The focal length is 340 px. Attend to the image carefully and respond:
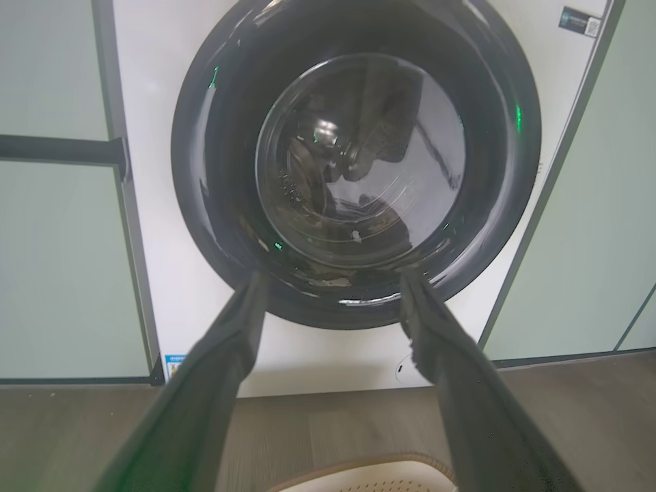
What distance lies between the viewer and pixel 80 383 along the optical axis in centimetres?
61.9

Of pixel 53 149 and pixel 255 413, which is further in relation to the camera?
pixel 255 413

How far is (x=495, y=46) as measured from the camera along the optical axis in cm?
38.8

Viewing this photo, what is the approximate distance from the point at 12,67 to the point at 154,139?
0.527 feet

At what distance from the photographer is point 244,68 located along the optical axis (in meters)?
0.36

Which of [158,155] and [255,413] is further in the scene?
[255,413]

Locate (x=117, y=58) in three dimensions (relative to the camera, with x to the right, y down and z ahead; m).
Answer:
(-0.234, -0.208, 0.366)

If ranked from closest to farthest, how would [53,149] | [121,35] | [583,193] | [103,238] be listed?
[121,35], [53,149], [103,238], [583,193]

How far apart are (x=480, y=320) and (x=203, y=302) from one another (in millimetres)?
511

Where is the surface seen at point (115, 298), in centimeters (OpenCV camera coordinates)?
(-32.3, 8.0, 52.2)

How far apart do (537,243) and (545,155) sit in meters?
0.17

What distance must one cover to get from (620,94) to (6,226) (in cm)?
91.1

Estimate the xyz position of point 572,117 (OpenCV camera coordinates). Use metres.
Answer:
(0.376, -0.199, 0.486)

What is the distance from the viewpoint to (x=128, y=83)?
37.7 cm

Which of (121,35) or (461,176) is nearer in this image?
(121,35)

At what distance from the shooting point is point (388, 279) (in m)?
0.53

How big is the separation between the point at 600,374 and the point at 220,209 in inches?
40.29

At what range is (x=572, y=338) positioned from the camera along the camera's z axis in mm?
760

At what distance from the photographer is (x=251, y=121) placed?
1.337 ft

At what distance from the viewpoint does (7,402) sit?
2.057ft

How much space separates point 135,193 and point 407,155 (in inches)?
14.60

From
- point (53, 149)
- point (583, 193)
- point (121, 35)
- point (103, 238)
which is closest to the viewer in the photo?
point (121, 35)

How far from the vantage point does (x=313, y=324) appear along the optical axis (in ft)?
1.75
